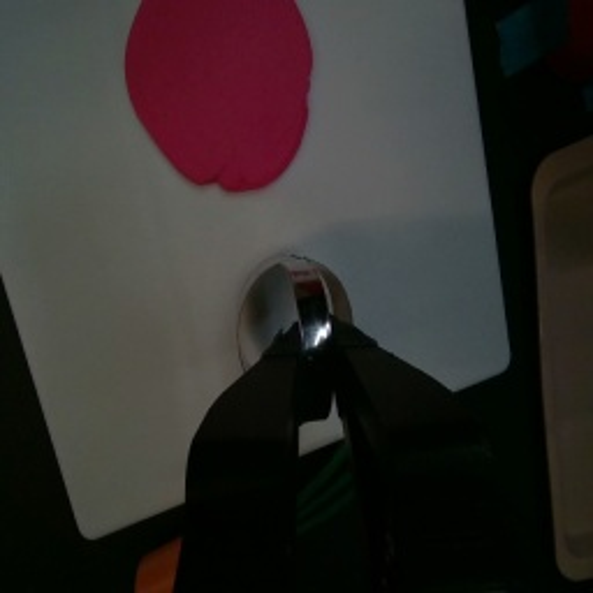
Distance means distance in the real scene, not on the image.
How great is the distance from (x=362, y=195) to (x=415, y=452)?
6.02 inches

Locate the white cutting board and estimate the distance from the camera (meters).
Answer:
(140, 350), 0.198 meters

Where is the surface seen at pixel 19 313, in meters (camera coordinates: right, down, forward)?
(-0.145, 0.007, 0.189)

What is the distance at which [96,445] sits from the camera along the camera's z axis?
200 mm

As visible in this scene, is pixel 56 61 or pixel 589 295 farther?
pixel 589 295

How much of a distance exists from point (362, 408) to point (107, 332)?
0.157 meters

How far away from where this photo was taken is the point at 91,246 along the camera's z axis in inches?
7.52

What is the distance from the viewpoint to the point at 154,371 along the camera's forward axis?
0.200m

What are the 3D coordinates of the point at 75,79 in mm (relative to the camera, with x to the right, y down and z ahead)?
(-112, -83, 184)

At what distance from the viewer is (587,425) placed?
0.788 feet

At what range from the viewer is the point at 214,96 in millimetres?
193

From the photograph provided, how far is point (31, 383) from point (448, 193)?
0.249 m

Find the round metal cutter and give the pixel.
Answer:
(297, 304)

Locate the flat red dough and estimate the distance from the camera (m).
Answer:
(221, 91), 0.193 m

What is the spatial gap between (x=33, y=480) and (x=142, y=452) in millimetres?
60

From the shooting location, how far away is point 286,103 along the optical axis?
0.198 metres

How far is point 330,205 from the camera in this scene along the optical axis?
0.676 feet

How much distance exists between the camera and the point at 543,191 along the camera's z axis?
0.219 metres
